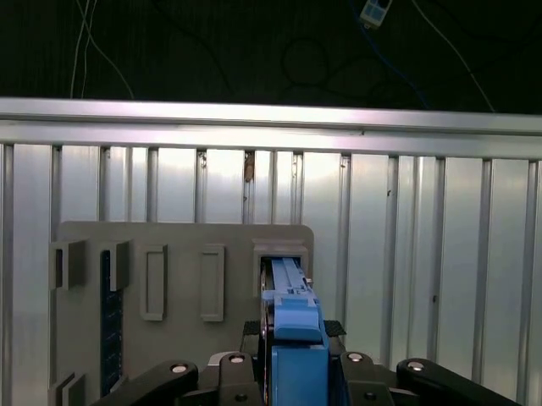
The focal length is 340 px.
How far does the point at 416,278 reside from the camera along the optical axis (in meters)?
0.28

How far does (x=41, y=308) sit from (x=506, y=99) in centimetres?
135.2

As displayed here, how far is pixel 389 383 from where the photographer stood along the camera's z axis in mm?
107

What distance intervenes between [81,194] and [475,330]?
0.35 meters

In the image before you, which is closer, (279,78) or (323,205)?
(323,205)

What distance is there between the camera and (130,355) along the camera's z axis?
27.1cm

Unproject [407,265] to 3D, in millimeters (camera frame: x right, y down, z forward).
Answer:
(117, 49, 282)

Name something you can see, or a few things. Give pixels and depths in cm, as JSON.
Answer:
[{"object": "disk", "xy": [293, 316], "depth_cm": 12.8}]

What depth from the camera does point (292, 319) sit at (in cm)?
12.7

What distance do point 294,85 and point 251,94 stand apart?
14.4 centimetres

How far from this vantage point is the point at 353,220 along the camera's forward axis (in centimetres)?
28.0

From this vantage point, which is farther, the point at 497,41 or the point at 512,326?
the point at 497,41

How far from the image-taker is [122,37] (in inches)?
42.87

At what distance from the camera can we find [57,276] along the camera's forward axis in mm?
248

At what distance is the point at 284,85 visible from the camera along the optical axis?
3.578 feet

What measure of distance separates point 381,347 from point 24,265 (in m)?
0.31

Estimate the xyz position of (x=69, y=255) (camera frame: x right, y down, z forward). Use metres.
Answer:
(-0.149, 0.037, 0.248)

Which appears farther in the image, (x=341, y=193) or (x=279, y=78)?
(x=279, y=78)
